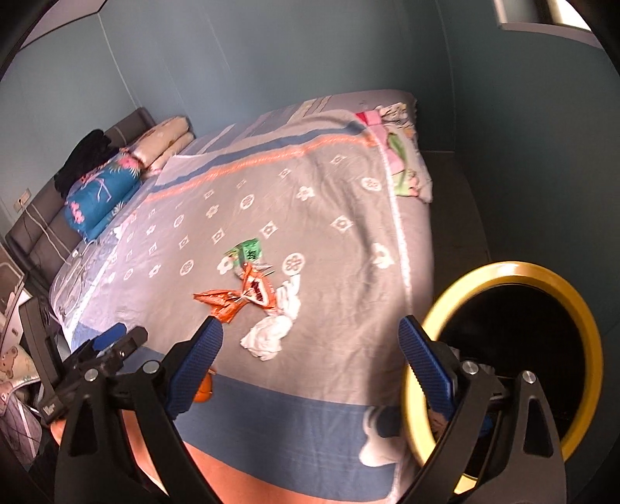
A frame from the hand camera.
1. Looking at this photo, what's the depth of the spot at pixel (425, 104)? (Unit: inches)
46.1 inches
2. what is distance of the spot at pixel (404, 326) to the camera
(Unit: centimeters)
10.4 centimeters
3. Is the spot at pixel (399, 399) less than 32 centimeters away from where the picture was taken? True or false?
true
